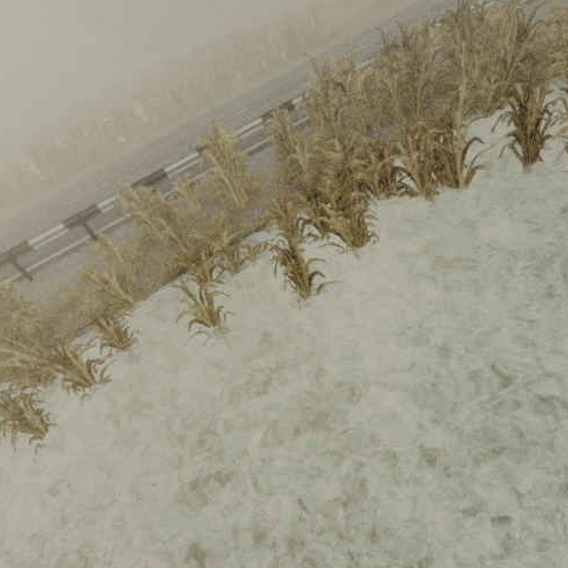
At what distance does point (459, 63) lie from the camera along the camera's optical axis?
7982 mm

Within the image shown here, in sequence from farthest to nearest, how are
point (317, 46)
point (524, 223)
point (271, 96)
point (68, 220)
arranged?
point (317, 46)
point (271, 96)
point (68, 220)
point (524, 223)

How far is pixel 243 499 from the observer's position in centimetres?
460

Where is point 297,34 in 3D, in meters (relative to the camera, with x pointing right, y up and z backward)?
(0.66, 12.68, -18.03)

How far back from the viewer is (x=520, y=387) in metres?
4.38

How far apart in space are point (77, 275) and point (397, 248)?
24.3 feet

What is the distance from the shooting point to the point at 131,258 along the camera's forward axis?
7.28 m

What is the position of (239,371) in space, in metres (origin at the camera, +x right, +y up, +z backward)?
(-0.75, -1.40, -6.03)

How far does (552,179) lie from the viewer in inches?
250

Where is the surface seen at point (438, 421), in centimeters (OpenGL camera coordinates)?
(177, -158, -448)

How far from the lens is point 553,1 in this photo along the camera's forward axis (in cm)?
1117

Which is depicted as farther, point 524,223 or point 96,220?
point 96,220

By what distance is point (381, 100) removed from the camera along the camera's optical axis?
332 inches

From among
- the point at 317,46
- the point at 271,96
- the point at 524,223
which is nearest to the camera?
the point at 524,223

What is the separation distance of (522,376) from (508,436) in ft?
2.40

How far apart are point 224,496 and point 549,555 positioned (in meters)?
3.27

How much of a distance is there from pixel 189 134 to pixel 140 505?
12333 millimetres

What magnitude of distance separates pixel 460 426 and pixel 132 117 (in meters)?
20.2

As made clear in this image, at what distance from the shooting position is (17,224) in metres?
12.9

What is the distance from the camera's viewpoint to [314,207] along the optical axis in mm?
6186

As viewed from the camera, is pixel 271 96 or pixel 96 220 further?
pixel 271 96

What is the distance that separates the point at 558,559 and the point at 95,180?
15.3 metres

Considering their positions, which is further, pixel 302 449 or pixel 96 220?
pixel 96 220
